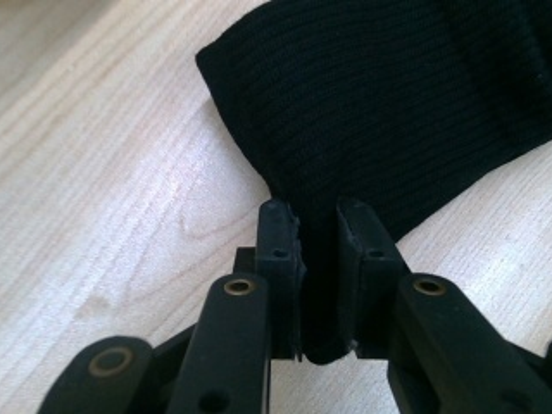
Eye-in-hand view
Operator: How far does the camera sit from the spot at pixel (x=252, y=216)?
A) 5.1 inches
B) 10.4 inches
Robot: A
Operator: How far does the camera sit from the spot at pixel (x=316, y=81)?
A) 3.8 inches
B) 1.9 inches
Robot: A
Operator: How far does the camera sit from the spot at pixel (x=318, y=326)?
A) 1.1 inches
B) 2.0 inches
C) 3.6 inches
Robot: C
